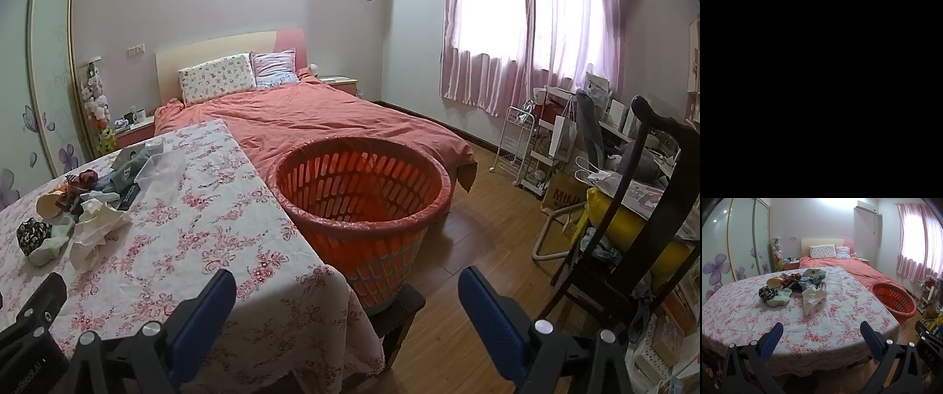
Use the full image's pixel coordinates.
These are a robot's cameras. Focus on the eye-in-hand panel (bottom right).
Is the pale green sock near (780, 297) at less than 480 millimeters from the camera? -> Yep
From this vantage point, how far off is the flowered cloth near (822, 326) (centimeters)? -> 22.3 centimeters
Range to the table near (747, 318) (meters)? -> 0.229 meters
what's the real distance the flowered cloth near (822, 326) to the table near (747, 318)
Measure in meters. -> 0.250 meters
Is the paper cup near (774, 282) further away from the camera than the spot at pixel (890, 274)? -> Nope
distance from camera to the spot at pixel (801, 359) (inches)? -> 6.5 inches
